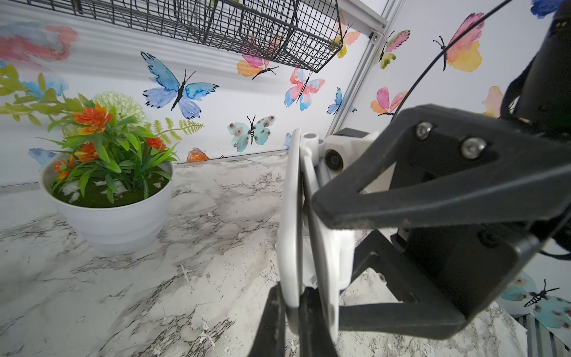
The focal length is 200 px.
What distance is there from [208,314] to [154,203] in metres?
0.161

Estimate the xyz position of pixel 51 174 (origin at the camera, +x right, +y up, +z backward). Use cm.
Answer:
(-26.2, 0.8, -22.1)

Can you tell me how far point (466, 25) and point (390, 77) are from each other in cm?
19.5

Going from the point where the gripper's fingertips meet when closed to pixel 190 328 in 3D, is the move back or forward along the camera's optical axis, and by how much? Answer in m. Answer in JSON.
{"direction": "forward", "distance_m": 0.167}

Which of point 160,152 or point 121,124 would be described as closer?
point 121,124

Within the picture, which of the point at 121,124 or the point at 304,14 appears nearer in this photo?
the point at 121,124

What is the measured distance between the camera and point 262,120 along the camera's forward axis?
1.876ft

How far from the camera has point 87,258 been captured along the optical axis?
0.276 meters

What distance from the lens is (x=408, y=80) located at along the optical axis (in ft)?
2.009

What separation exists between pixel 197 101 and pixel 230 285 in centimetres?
35.2

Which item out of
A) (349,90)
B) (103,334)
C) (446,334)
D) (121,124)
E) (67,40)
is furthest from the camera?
(349,90)

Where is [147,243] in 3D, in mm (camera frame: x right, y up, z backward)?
(-215, -88, -306)

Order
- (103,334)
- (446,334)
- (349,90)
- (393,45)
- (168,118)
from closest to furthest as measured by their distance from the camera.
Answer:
1. (446,334)
2. (103,334)
3. (168,118)
4. (393,45)
5. (349,90)

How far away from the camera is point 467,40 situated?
50.4 cm

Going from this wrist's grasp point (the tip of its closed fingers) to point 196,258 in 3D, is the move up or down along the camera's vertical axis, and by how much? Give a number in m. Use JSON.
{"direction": "down", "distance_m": 0.067}

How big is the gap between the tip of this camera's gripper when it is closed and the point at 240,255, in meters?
0.285

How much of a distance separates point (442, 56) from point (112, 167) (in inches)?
29.74

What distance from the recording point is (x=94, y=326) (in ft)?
0.763

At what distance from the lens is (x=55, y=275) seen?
0.252 metres

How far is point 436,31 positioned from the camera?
544mm

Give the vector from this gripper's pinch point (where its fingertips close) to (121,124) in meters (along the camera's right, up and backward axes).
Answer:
(-0.172, 0.106, -0.110)

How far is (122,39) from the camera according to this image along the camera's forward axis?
1.008ft

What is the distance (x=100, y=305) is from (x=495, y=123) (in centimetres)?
38.9

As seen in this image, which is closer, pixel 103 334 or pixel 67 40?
pixel 103 334

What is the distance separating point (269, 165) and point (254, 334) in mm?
396

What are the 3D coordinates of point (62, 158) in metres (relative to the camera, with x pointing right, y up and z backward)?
(-0.262, 0.026, -0.232)

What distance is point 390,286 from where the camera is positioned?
0.126 metres
